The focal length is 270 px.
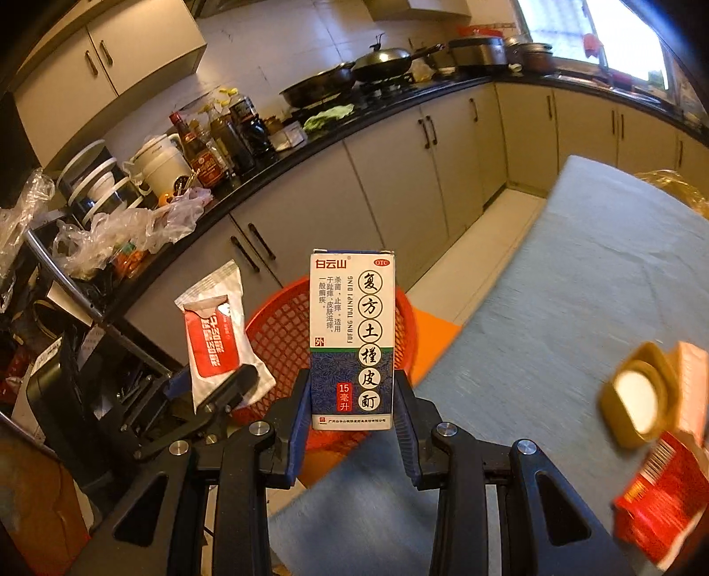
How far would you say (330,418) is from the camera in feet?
0.350

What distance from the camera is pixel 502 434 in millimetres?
148

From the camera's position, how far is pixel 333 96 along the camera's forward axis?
2.583 feet

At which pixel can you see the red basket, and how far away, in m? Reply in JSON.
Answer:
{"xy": [275, 328], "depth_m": 0.336}

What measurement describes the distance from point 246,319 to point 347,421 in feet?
2.396

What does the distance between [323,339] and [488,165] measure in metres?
1.583

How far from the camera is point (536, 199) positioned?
131.8 centimetres

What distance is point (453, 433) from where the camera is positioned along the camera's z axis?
0.072 meters

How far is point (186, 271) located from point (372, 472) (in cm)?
64.1

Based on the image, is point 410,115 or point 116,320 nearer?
point 116,320

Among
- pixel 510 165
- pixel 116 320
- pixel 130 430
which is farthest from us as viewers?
pixel 510 165

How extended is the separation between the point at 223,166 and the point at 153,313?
1.512ft

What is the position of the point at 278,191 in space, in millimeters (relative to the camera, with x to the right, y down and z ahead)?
(-187, -305, 661)

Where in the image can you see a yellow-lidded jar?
(638, 395)

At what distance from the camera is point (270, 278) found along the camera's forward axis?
0.763 meters

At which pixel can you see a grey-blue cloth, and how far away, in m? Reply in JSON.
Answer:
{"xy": [554, 310], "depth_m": 0.186}

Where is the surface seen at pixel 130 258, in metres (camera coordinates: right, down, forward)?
(-0.594, -0.129, 0.554)

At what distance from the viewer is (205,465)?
62 mm

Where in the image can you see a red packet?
[665, 496]

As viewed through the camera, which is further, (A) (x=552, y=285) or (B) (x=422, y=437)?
(A) (x=552, y=285)

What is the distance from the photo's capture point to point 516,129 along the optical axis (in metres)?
1.099
